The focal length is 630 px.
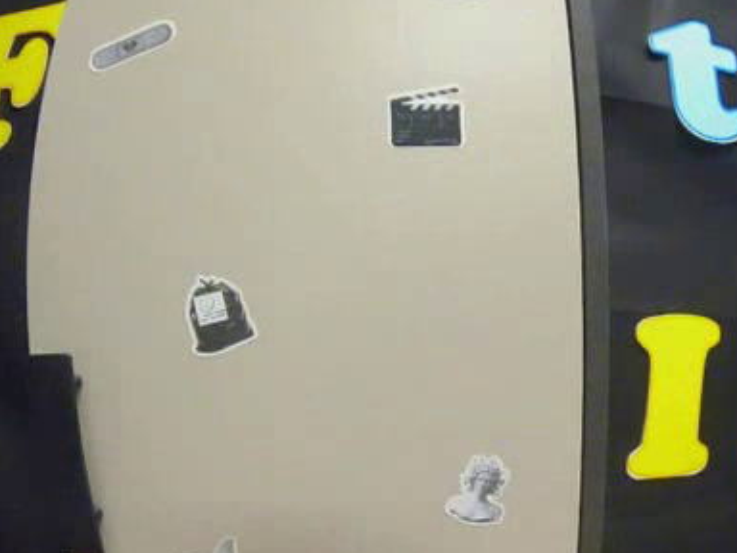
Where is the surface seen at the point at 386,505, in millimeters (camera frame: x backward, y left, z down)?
(-309, -7, 136)

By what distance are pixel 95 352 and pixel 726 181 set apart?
29.81 inches

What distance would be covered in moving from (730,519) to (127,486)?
76.8 cm

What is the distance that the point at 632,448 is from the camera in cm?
70.5

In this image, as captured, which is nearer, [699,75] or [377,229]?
[377,229]

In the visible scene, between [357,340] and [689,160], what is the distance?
62.2 centimetres

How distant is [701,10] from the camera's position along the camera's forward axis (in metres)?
0.743

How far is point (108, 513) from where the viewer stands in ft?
1.036

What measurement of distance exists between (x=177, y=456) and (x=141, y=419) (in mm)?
30

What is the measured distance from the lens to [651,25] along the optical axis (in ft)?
2.433

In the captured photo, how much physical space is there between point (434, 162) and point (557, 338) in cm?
11.9

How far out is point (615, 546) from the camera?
2.287 ft

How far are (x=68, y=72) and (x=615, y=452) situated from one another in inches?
28.64

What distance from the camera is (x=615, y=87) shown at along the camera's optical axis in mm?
734

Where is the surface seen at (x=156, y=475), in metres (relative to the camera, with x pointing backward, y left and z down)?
(-0.316, 0.120, 0.119)

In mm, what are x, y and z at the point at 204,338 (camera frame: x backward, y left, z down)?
(-321, 87, 35)

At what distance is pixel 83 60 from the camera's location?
331 millimetres

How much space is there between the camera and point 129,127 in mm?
330

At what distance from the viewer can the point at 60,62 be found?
33.1 centimetres

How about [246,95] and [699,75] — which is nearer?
[246,95]

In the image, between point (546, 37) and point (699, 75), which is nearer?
point (546, 37)
